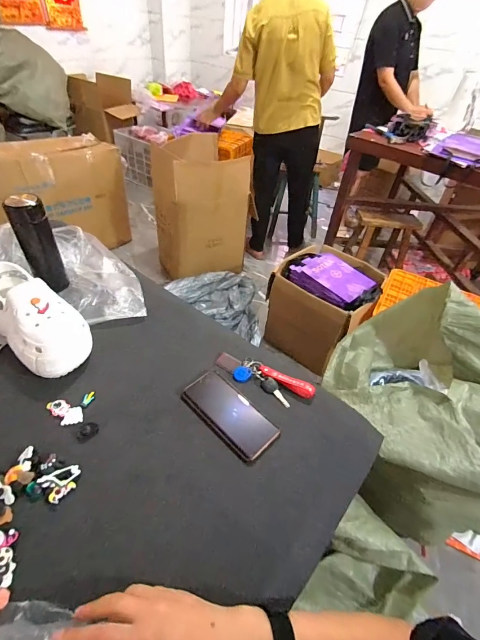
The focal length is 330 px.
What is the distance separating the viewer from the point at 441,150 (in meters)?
1.434

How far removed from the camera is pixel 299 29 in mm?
1493

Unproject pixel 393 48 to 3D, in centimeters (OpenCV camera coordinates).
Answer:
(95.9, -169.5, 203.8)

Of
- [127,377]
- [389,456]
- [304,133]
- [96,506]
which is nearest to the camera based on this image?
[96,506]

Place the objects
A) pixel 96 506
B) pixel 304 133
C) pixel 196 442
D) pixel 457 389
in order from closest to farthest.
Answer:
pixel 96 506, pixel 196 442, pixel 457 389, pixel 304 133

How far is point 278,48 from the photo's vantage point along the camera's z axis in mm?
1547

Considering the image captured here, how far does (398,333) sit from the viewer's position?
0.995m

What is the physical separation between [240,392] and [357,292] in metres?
0.965

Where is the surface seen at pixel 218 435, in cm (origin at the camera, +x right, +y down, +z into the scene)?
(-3.3, 17.6, 49.9)

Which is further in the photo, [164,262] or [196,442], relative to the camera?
[164,262]

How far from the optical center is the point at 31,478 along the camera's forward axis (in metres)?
0.425

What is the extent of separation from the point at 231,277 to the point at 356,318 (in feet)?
2.930

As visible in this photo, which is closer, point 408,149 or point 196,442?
point 196,442

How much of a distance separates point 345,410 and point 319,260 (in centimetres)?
108.2

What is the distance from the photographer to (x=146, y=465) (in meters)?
0.464

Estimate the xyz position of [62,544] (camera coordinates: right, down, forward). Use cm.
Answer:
(-21.2, 26.9, 39.1)

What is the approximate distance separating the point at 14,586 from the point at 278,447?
1.145 ft

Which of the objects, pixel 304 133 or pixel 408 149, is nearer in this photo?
pixel 408 149

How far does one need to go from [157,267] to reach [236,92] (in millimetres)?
1175

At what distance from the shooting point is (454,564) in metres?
1.050

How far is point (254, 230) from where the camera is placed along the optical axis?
7.570 ft

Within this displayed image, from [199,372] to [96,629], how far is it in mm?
347

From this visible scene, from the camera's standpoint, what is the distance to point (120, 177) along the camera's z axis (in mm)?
2037
